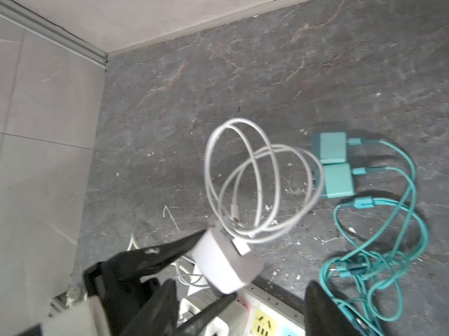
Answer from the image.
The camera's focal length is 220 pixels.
Q: To bring the camera into contact with one of the white plug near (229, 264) or the long white power strip, which needs more travel?
A: the long white power strip
Q: A laser rangefinder at the camera fires one pulse that strikes both the long white power strip and the white plug. Does the reflection off the long white power strip come back earlier?
A: no
